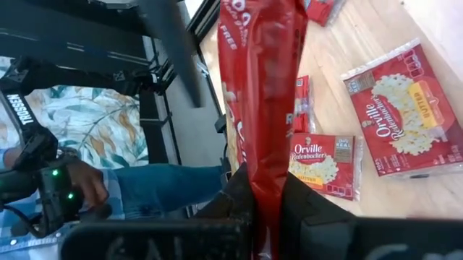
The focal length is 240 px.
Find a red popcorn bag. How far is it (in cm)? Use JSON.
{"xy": [412, 130], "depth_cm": 31.1}
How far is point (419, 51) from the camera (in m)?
0.31
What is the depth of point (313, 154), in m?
0.42
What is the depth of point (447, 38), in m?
0.29
